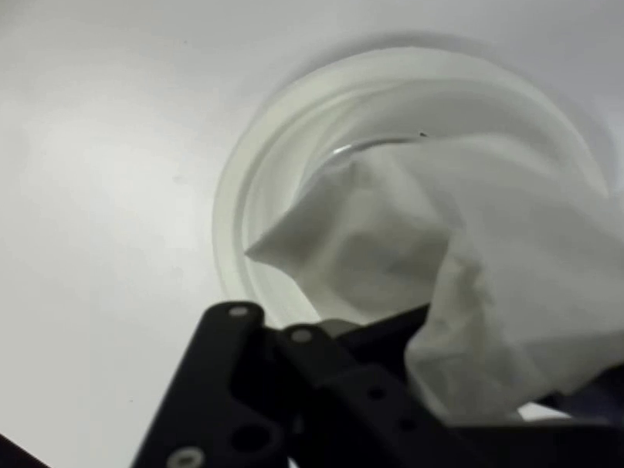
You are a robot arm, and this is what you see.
which is deeper point 595,45 or point 416,376 -> point 595,45
which is deeper point 256,5 or point 374,162 -> point 256,5
which is deeper point 52,151 or the white napkin at 519,249 -> point 52,151
I need to know: is point 278,45 over 0.1m from the camera? -> yep
Find the distance between point 282,161 and the camera. Round it. -> 0.22m
How far do you reckon the white napkin at 519,249 is from point 374,162? Round it. -> 0.04m
